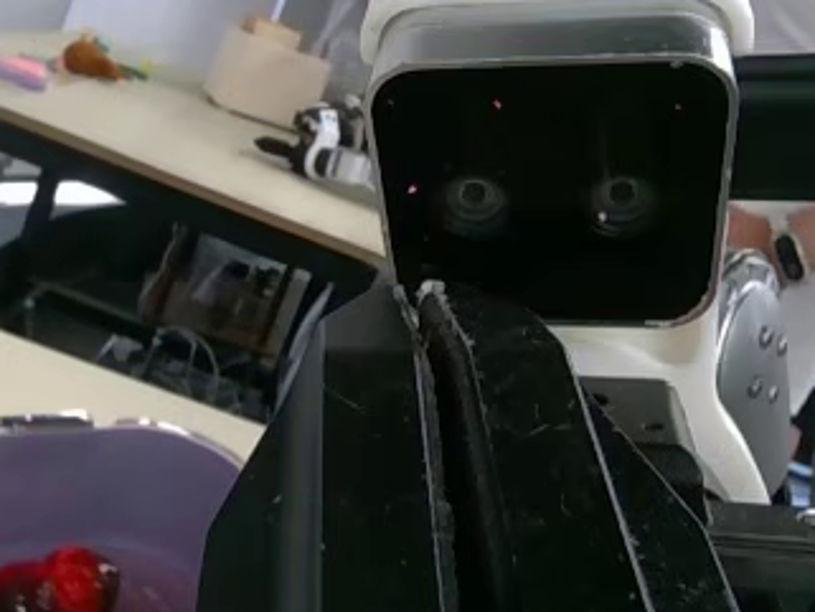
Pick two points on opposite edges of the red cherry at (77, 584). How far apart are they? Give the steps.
Actual size ~ 2.6 cm
Opposite edges: (53, 590), (117, 575)
Apparent size = sqrt((117 - 53)**2 + (590 - 575)**2) = 66 px
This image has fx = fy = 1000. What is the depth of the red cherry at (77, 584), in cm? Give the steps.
Depth = focal length * actual size / apparent size = 1000 * 2.6 / 66 = 39.4 cm
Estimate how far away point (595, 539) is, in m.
0.061
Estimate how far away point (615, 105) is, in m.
0.114
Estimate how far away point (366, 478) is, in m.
0.064
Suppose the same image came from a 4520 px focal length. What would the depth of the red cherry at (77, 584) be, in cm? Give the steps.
Depth = focal length * actual size / apparent size = 4520 * 2.6 / 66 = 178.1 cm
